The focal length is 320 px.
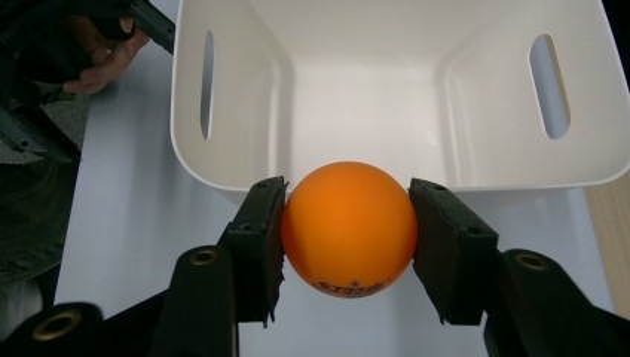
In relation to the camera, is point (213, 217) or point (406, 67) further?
point (406, 67)

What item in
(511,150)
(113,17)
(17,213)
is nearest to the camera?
(113,17)

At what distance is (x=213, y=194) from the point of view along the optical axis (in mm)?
312

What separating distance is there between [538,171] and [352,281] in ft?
0.791

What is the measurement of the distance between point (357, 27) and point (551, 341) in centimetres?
30.9

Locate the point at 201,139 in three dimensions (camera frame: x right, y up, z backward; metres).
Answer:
(-0.072, 0.025, -0.206)

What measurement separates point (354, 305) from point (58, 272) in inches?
13.50

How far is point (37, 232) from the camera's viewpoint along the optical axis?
41.6 centimetres

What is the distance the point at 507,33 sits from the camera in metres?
0.281

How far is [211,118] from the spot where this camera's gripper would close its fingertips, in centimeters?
15.7

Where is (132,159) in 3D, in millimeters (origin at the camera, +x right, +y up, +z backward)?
(-179, 18, -316)

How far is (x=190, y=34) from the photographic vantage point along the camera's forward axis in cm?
19.8

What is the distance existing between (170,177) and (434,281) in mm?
290

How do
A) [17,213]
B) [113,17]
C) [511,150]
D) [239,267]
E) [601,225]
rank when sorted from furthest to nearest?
1. [17,213]
2. [601,225]
3. [511,150]
4. [113,17]
5. [239,267]

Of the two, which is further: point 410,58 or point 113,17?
point 410,58

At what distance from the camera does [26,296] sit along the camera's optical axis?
36.3cm

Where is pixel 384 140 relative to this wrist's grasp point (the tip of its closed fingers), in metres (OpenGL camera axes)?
(0.063, 0.046, -0.222)

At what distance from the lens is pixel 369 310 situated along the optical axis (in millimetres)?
291

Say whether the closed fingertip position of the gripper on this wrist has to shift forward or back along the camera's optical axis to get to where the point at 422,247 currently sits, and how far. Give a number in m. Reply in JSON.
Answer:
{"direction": "back", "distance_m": 0.027}

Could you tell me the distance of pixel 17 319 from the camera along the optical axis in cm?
35.6

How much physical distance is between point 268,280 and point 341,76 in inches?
12.21

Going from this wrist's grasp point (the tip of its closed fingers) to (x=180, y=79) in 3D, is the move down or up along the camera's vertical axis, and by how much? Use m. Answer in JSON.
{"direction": "up", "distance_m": 0.062}

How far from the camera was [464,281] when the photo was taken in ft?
0.231

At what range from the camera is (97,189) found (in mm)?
307

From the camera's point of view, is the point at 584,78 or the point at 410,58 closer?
the point at 584,78

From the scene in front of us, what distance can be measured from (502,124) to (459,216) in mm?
262

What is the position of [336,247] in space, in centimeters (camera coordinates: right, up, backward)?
(0.5, -1.5, -6.9)
